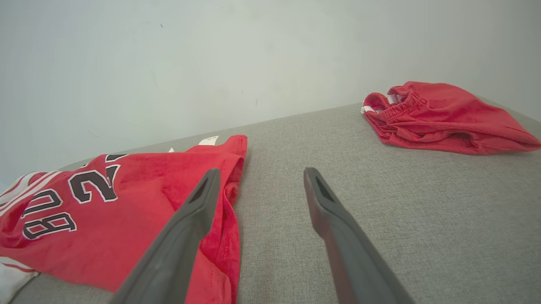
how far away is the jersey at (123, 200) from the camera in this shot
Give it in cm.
21.8 cm
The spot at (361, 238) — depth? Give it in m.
0.072 m
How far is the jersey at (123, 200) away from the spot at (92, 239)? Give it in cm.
5.7 cm
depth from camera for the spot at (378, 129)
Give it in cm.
30.0 cm
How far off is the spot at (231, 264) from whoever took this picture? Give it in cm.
18.2 cm
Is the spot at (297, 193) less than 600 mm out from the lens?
yes
